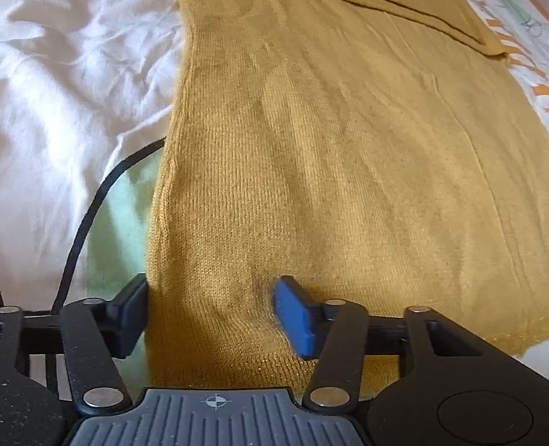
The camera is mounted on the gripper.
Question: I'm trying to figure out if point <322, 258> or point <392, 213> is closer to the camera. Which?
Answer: point <322, 258>

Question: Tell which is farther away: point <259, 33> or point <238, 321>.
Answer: point <259, 33>

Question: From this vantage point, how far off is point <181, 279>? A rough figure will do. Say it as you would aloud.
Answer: fourteen centimetres

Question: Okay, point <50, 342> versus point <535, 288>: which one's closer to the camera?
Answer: point <50, 342>

